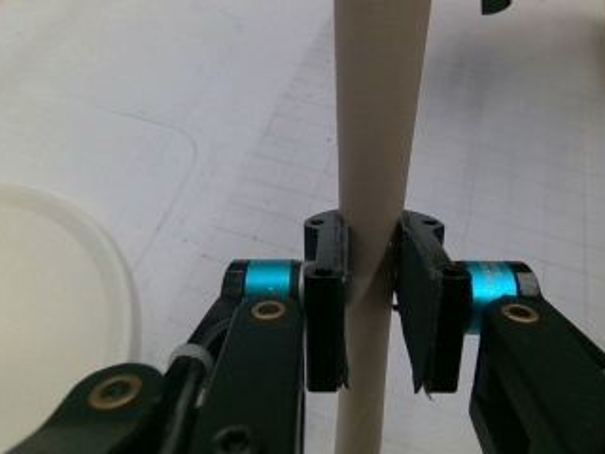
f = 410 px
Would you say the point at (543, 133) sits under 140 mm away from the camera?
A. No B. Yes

A.

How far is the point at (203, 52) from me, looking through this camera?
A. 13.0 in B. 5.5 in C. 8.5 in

A.

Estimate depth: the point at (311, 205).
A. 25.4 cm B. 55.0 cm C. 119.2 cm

A.

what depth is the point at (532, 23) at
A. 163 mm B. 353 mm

B.

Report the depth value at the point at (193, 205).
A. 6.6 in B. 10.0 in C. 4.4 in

B.

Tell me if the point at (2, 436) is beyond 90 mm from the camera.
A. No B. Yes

B.

